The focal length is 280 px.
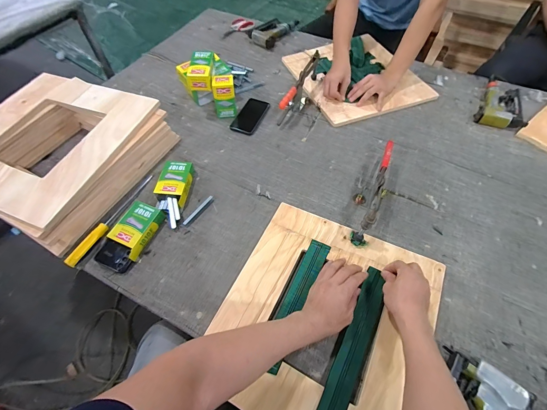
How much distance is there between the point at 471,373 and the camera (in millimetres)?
487

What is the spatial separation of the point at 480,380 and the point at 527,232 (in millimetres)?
407

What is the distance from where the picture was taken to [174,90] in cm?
100.3

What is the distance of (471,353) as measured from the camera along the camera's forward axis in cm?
53.7

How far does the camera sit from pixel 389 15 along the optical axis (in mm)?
1127

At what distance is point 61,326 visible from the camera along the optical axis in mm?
1049

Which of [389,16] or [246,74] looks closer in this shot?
[246,74]

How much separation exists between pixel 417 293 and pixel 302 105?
27.15 inches

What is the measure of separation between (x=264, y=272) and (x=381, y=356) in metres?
0.277

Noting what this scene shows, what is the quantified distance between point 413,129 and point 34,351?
1.535 m

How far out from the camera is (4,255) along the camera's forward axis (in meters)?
1.187

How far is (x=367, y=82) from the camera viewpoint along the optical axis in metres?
0.917

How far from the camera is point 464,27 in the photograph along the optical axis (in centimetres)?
161.4

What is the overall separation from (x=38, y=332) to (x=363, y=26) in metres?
1.853

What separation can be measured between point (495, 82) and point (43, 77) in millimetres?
1468

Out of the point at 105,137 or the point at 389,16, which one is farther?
the point at 389,16

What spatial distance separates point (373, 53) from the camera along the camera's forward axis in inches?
42.22

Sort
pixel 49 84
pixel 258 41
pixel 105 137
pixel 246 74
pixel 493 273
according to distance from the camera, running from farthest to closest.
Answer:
pixel 258 41 → pixel 246 74 → pixel 49 84 → pixel 105 137 → pixel 493 273

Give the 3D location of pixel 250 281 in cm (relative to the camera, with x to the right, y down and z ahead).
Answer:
(-5.0, 16.7, 60.2)

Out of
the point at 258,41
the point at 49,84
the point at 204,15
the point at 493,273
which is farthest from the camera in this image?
the point at 204,15

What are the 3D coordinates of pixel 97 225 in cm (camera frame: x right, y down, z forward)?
(-43.0, 4.9, 67.4)

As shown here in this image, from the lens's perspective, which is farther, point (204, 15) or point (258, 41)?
point (204, 15)

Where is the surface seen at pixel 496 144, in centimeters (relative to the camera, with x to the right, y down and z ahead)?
(68.1, -18.7, 84.6)
